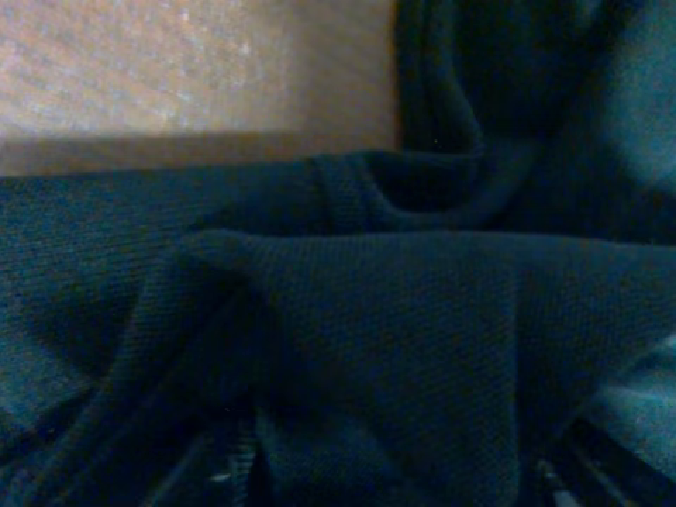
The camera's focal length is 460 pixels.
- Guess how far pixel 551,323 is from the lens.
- 68 millimetres.
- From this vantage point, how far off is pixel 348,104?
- It's roughly 97 millimetres from the lens.
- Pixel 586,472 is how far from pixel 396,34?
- The distance is about 90 millimetres.
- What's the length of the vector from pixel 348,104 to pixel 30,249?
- approx 63 millimetres
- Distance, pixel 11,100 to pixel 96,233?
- I'd say 29 millimetres.
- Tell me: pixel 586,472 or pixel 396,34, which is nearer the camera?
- I'd say pixel 586,472.
